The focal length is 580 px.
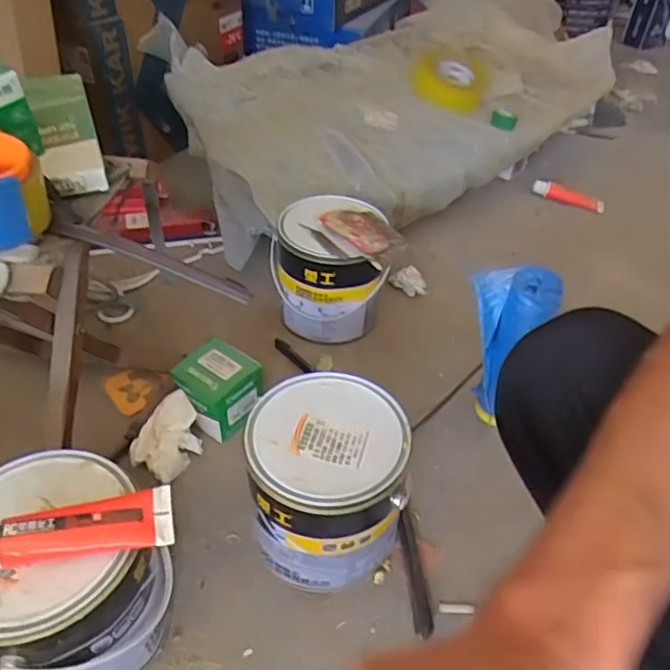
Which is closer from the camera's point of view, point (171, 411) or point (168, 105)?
point (171, 411)

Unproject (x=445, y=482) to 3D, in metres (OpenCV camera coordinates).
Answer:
(0.132, 0.175, 0.688)

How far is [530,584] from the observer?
0.26 metres

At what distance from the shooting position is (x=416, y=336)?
34.30 inches

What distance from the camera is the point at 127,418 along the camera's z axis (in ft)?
2.45

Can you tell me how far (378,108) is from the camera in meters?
1.03

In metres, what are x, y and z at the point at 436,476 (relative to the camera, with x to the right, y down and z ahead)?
(0.122, 0.169, 0.693)

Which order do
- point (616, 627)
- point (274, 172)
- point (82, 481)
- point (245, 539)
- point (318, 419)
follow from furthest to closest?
point (274, 172) > point (245, 539) > point (318, 419) > point (82, 481) > point (616, 627)

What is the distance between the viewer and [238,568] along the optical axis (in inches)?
23.78

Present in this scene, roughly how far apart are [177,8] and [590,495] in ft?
3.57

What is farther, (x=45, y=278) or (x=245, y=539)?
(x=245, y=539)

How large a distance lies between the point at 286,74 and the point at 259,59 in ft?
0.20

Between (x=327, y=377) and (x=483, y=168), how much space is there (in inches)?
25.86

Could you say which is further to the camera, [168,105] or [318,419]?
[168,105]

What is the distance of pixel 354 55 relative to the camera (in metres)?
1.06

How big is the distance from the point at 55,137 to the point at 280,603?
519 millimetres

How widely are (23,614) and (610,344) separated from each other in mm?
440

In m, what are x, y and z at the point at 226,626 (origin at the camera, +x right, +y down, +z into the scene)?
(-0.105, 0.282, 0.560)

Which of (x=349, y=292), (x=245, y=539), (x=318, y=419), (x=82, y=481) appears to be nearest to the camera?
(x=82, y=481)

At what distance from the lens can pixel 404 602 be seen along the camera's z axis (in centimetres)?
58.1

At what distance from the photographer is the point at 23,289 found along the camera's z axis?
43.5 centimetres

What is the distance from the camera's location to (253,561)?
0.61 metres

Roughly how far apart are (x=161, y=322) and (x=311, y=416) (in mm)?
392
